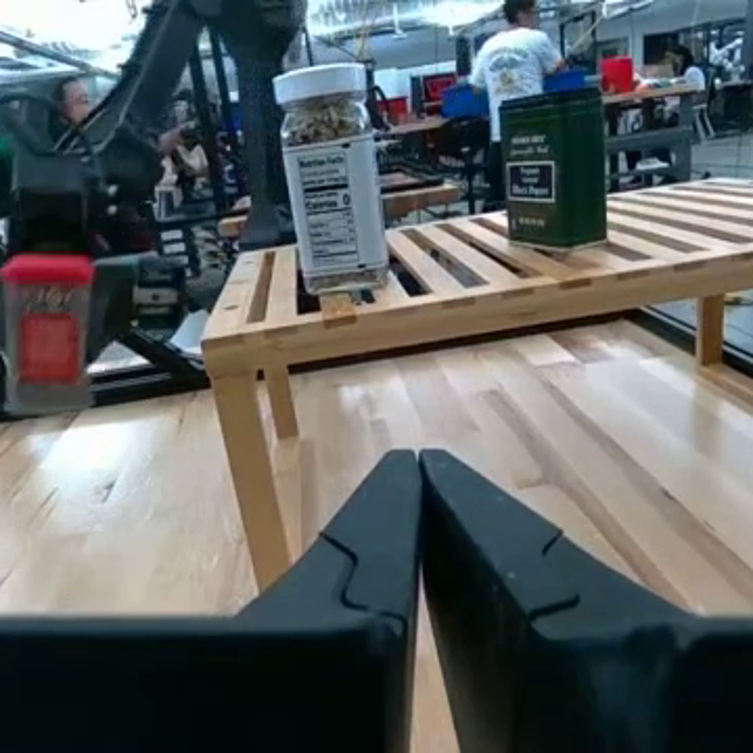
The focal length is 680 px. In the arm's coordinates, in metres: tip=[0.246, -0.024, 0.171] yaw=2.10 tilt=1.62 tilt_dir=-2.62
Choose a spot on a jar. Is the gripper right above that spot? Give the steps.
Jar: at (329, 157)
Where the gripper would land: below the picture
Gap right in the picture: about -0.018 m
Gap up in the picture: about 0.265 m
Picture right, in the arm's axes = (cos(yaw), sin(yaw)) = (cos(2.10), sin(2.10)) = (-0.505, 0.863)
Picture up, in the arm's axes = (-sin(yaw), cos(yaw)) = (-0.863, -0.505)
Move = gap right * picture right + gap up * picture up = -0.018 * (-0.505, 0.863) + 0.265 * (-0.863, -0.505) = (-0.220, -0.149) m
New position = tip + move = (0.246, -0.024) + (-0.220, -0.149) = (0.026, -0.173) m
Distance to move = sqrt((-0.220)^2 + (-0.149)^2) = 0.266 m
Lined up (within 0.02 m)? 0.266 >= 0.02, so no
